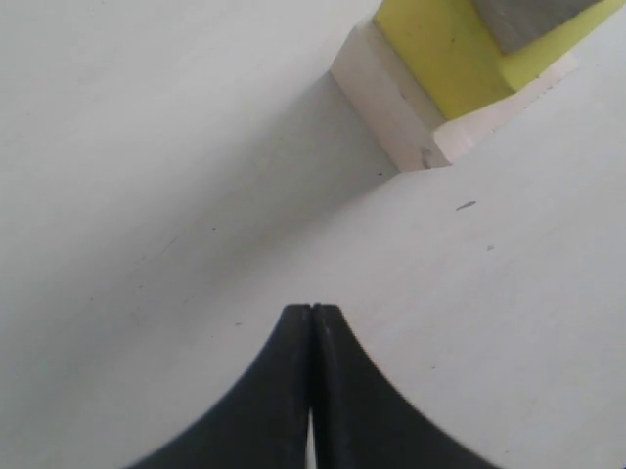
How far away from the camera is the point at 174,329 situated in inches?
11.55

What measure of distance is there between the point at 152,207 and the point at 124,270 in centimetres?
4.1

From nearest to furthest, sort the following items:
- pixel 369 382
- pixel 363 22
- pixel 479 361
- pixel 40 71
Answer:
pixel 369 382
pixel 363 22
pixel 40 71
pixel 479 361

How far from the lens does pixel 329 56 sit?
11.74 inches

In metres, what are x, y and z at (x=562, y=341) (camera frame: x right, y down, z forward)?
(0.167, 0.085, 0.323)

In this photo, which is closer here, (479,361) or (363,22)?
(363,22)

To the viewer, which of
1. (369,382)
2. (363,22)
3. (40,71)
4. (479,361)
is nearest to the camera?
(369,382)

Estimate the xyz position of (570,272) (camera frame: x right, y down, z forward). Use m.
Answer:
(0.172, 0.039, 0.322)

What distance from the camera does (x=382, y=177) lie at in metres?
0.305

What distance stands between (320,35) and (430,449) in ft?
0.897

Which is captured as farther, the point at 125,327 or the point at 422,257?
the point at 422,257

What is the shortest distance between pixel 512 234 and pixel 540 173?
4.4 centimetres

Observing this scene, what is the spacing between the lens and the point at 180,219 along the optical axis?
0.291 meters

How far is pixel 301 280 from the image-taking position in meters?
0.301

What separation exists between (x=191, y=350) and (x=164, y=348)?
0.051 ft

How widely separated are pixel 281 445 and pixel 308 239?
0.783 ft

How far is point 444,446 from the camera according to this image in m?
0.063

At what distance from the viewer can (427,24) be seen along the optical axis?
18.2cm

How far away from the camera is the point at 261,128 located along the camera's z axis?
29.5 cm

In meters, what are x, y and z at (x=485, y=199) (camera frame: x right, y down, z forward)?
(0.113, -0.009, 0.314)

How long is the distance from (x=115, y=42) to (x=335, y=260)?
0.604ft

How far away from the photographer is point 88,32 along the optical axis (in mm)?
282
